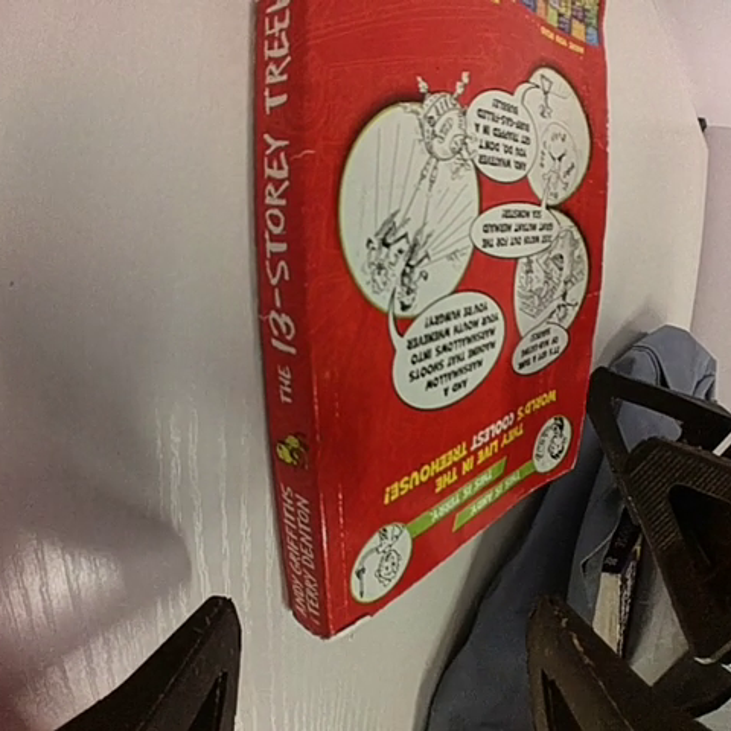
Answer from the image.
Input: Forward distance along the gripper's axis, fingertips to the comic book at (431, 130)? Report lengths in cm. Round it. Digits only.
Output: 6
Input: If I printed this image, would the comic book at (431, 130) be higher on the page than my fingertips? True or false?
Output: true
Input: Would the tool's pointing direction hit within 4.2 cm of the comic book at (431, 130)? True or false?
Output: false
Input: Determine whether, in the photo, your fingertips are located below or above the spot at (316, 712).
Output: above
